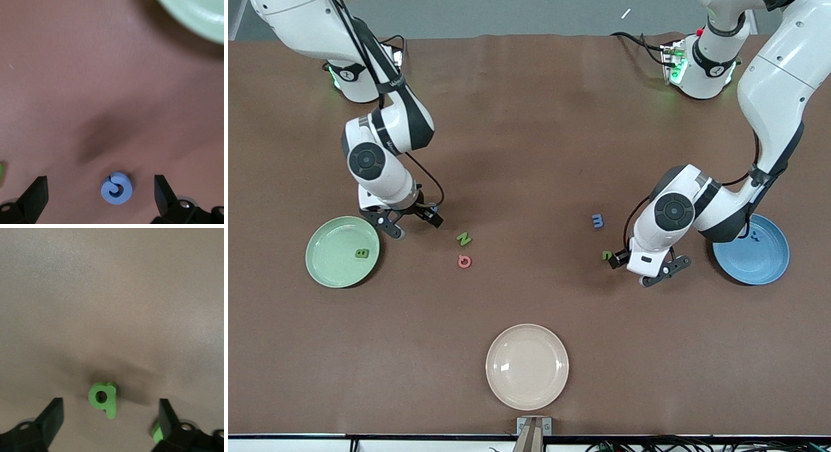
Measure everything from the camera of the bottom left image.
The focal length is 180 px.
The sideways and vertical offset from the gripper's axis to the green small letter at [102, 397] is 0.8cm left and 1.1cm up.
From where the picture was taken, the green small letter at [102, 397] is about 16.6cm away.
